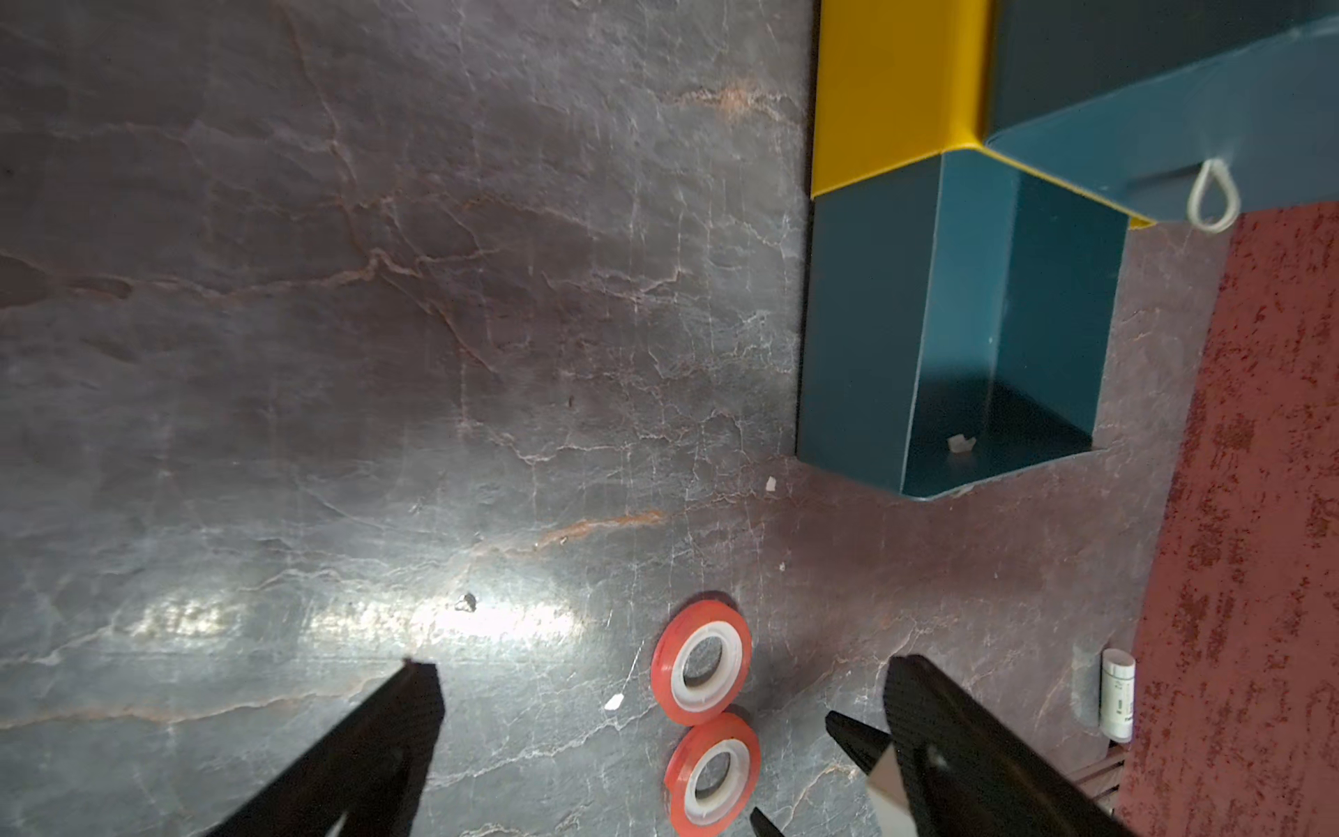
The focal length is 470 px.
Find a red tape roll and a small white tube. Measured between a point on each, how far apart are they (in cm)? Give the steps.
Red tape roll: at (690, 702), depth ~ 21.8 cm
Small white tube: at (1118, 664), depth ~ 49.8 cm
Gap in the image plane ~ 48.7 cm
Depth gap = 49.8 - 21.8 = 28.0 cm
Straight-line distance = sqrt(gap in the image plane**2 + depth gap**2) = sqrt(48.7**2 + 28.0**2) = 56.2 cm
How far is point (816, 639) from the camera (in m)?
0.265
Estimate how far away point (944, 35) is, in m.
0.159
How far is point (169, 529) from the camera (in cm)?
12.5
